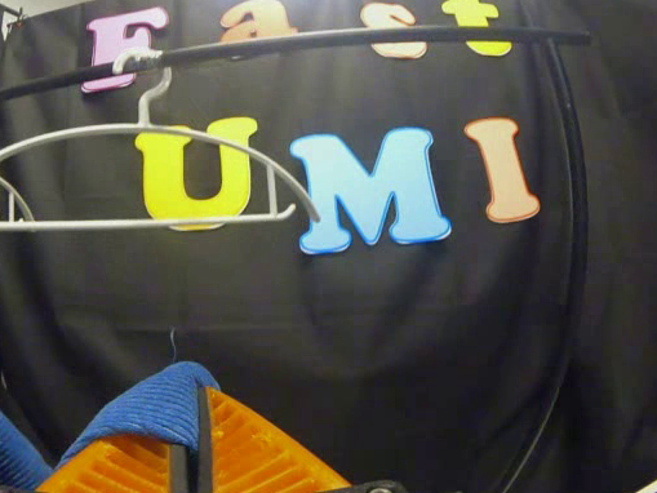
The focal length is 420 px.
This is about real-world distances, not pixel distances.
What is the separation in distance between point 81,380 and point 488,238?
108.7 cm

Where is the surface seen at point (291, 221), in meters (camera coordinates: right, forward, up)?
(-0.085, 0.945, 0.065)

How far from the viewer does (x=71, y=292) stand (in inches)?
35.01

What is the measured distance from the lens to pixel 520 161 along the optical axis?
3.279 feet

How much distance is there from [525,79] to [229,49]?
1.044m

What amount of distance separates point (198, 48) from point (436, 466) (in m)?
1.233

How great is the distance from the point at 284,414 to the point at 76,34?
1.396m

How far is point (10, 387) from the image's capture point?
85.5 cm

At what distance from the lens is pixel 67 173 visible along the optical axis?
3.082ft

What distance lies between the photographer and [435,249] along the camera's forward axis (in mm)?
961

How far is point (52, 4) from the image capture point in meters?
1.462

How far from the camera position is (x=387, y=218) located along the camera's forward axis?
3.137ft

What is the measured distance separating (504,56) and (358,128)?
0.564m

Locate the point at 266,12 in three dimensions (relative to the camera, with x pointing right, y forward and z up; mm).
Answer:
(-132, 1022, 770)

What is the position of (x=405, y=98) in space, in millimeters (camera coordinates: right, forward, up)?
(223, 1005, 417)

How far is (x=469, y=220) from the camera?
97.5 cm

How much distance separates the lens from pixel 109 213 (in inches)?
37.14

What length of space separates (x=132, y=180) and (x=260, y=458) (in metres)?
1.025
